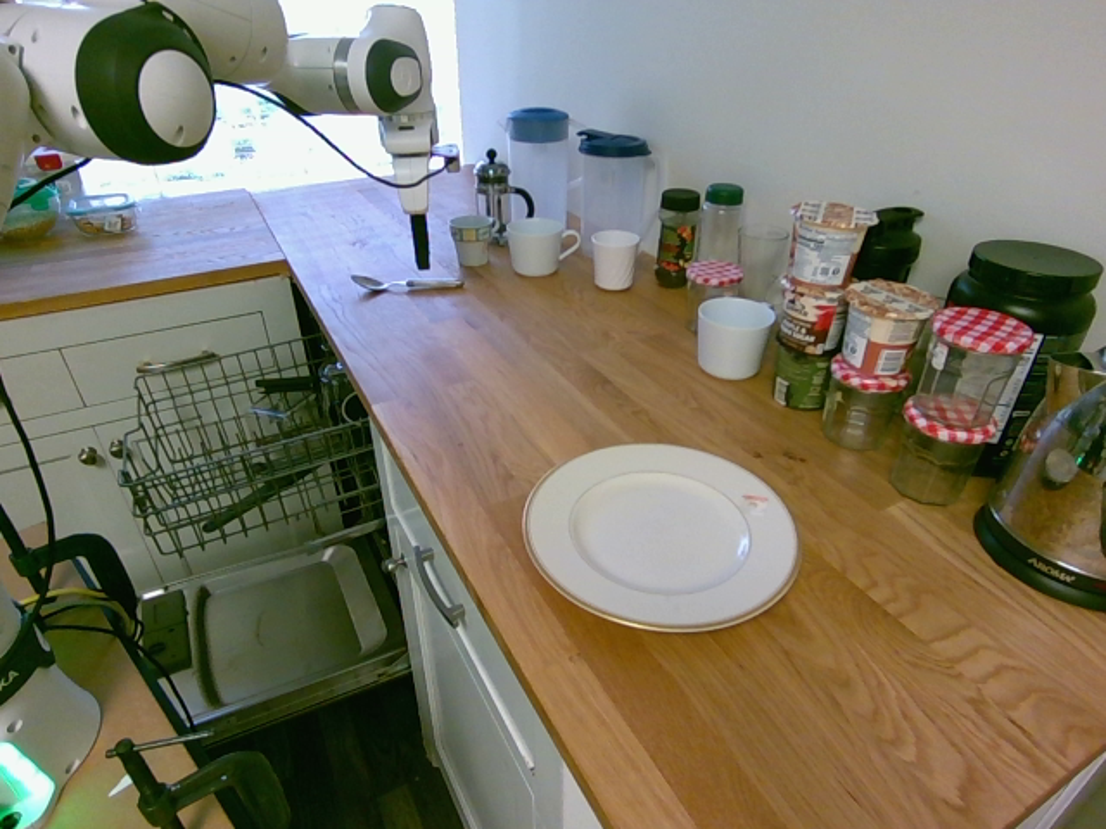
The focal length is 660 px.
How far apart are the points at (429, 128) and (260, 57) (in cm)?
32.3
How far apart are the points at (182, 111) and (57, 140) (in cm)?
10.5
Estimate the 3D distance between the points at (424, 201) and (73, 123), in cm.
48.1
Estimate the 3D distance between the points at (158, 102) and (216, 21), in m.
0.145
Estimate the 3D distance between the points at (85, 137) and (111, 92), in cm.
5.4
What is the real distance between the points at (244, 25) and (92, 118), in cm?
19.2
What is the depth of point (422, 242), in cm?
100.4
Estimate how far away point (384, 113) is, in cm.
85.4
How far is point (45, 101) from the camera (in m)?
0.482
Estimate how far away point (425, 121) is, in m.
0.936
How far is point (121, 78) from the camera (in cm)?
46.6
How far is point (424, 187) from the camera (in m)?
0.921
